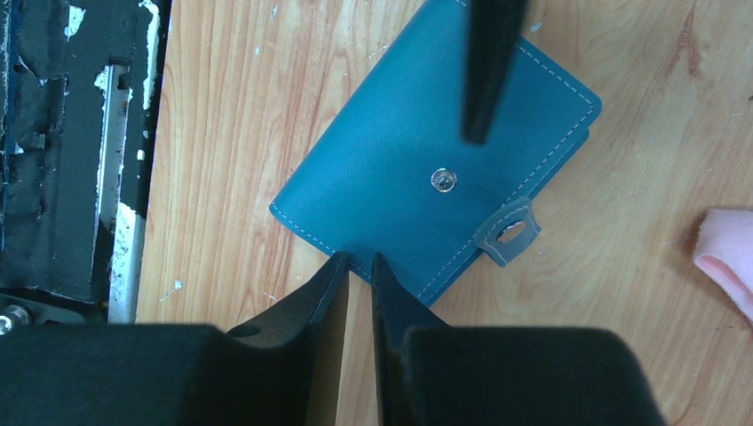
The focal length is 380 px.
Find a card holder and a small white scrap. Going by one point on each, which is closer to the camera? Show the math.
Card holder: at (414, 195), depth ≈ 13.8 cm
Small white scrap: at (74, 24), depth ≈ 16.2 cm
Depths: 13.8 < 16.2
Closer: card holder
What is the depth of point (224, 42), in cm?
15.7
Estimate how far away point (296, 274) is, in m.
0.17
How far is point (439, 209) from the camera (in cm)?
13.8
